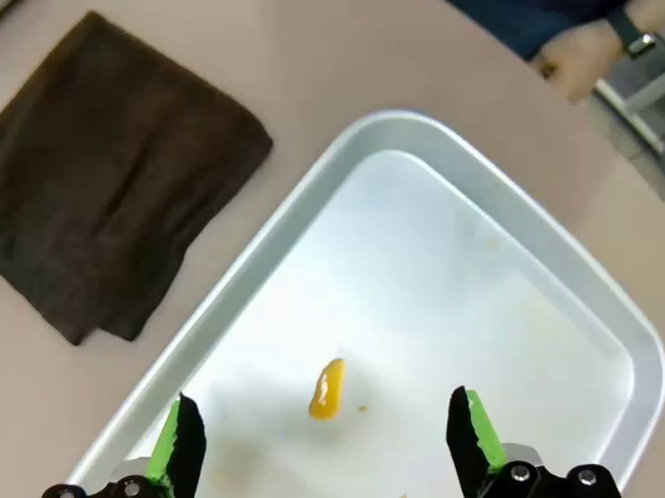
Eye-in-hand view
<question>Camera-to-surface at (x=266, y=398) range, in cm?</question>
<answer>24</answer>
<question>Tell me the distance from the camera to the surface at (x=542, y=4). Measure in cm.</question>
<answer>39</answer>
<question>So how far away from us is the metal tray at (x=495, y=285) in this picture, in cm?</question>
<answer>28</answer>
